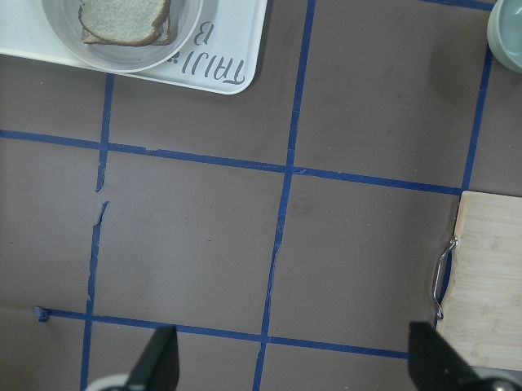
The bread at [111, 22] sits 42.6 centimetres from the gripper's fingertips.
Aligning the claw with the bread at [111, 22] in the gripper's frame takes 18.9 centimetres to the left and 22.7 centimetres up.
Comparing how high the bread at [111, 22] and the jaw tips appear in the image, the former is higher.
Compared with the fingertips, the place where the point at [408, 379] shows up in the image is lower.
